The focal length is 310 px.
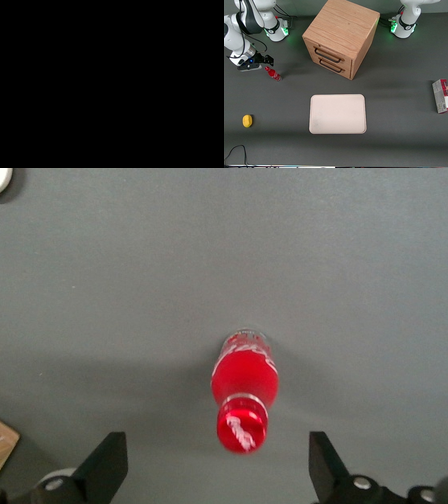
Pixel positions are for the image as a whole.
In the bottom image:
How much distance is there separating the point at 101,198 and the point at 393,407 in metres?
0.387

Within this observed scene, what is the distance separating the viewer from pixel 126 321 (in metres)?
0.341

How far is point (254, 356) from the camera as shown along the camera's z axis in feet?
0.759

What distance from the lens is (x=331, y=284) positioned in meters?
0.321

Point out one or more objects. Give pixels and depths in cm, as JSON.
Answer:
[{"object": "coke bottle", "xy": [244, 391], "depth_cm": 18.8}]

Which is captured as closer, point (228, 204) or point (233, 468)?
point (228, 204)

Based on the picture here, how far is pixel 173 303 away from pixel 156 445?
16.8cm

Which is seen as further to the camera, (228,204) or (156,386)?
(156,386)

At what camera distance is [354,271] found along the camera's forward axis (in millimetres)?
317

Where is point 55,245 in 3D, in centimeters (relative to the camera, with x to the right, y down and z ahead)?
(-17.9, -9.6, 33.2)

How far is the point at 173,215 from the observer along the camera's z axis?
0.319 m

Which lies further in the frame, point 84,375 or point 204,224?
point 84,375

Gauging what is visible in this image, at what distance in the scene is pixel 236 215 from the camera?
0.315m

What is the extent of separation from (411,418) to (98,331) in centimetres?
36.3

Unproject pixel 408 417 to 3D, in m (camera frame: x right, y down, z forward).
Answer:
(0.207, 0.092, 0.341)

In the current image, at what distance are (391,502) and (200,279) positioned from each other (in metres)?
0.271

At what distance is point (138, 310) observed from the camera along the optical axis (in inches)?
13.31

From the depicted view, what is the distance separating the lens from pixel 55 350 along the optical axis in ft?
1.155
